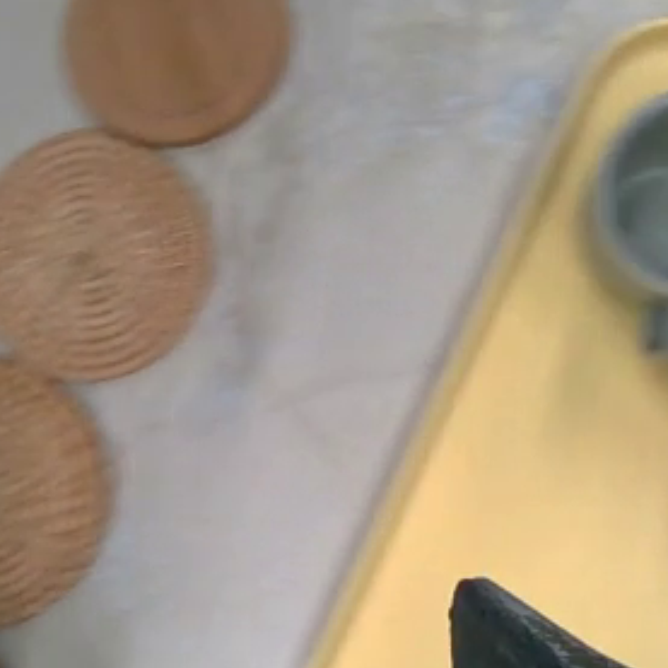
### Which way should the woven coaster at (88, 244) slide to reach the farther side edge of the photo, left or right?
right

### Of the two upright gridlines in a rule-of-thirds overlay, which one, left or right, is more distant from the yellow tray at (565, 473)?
left

